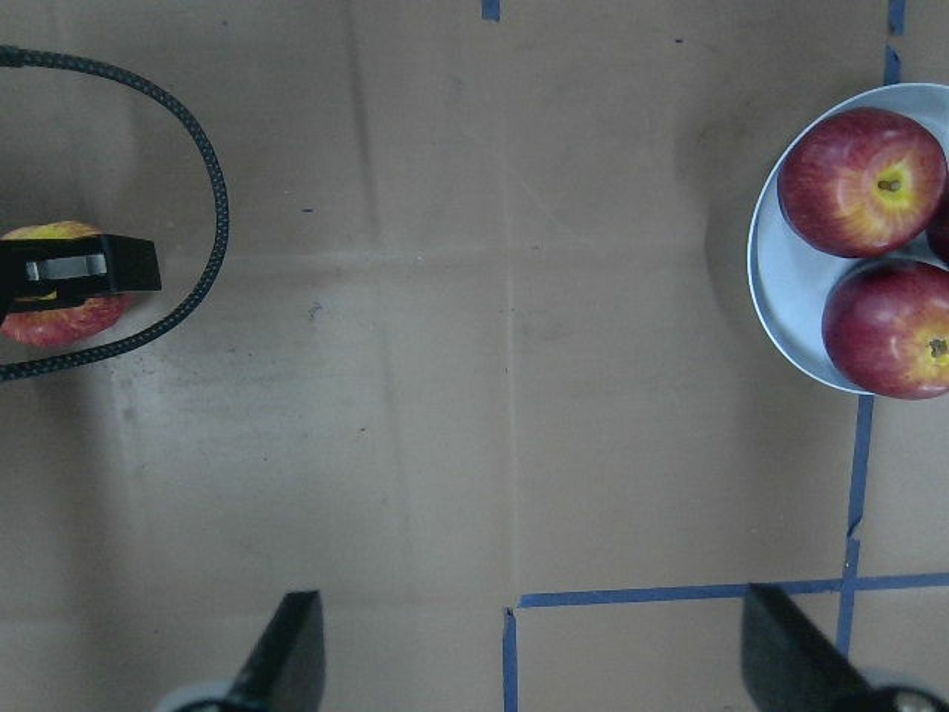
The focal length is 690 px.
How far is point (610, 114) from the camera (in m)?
0.402
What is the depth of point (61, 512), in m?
0.447
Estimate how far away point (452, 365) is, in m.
0.433
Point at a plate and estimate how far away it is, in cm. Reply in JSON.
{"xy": [792, 278], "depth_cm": 41.9}
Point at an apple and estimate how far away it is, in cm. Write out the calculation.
Pixel: (862, 181)
Opposite edges: (810, 129), (915, 234)
Size in the image = sqrt((915 - 810)^2 + (234 - 129)^2) = 148 px
Actual size ≈ 7.6 cm
Depth = focal length * actual size / size in the image = 690 * 7.6 / 148 = 35.4 cm
